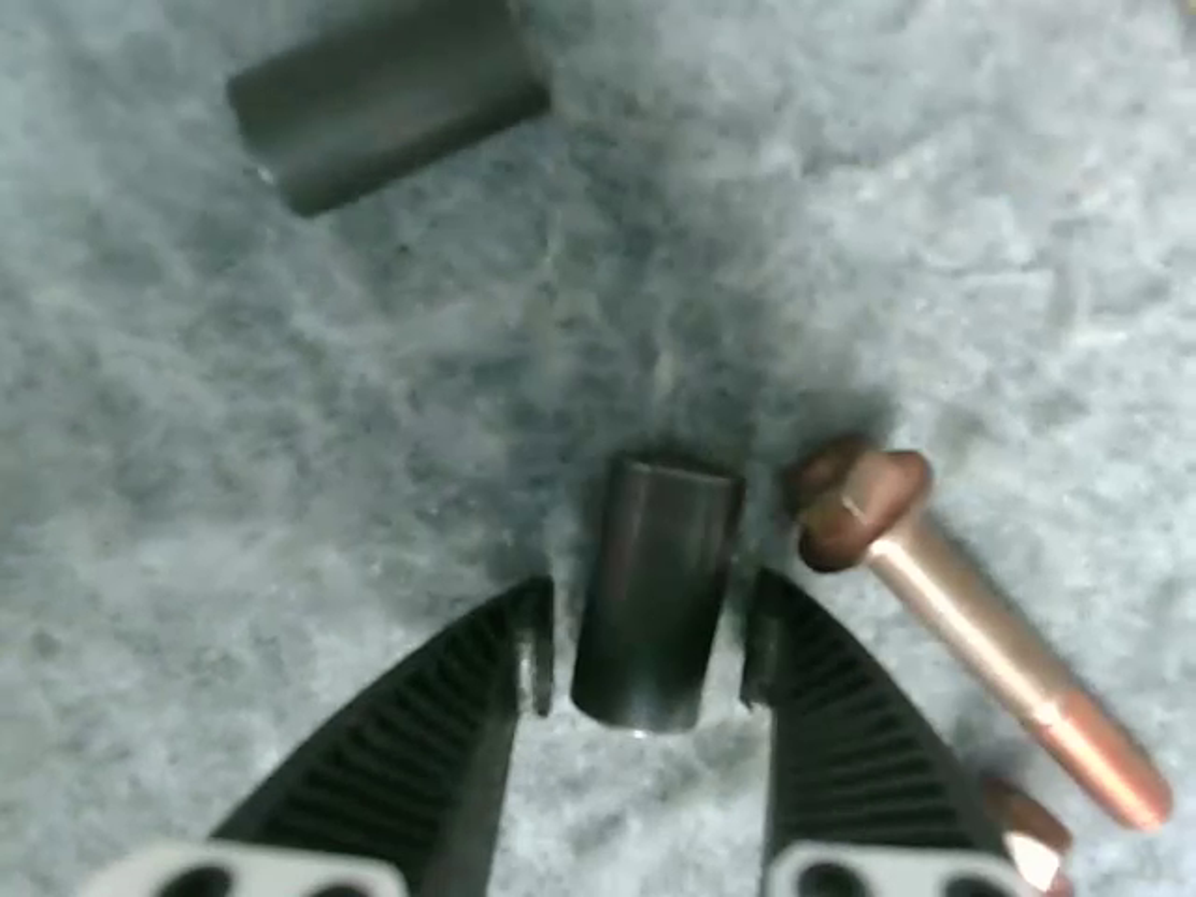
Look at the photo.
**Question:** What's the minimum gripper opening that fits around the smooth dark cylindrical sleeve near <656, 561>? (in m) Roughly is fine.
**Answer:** Around 0.02 meters

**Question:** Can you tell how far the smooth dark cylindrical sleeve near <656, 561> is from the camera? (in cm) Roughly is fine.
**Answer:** Around 12 centimeters

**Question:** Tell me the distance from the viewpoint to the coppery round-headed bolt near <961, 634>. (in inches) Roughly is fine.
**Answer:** Around 5 inches

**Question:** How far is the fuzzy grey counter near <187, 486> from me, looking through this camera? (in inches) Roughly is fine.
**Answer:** Around 5 inches

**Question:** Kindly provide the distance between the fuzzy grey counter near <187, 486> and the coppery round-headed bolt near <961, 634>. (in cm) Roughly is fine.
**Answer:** Around 12 centimeters

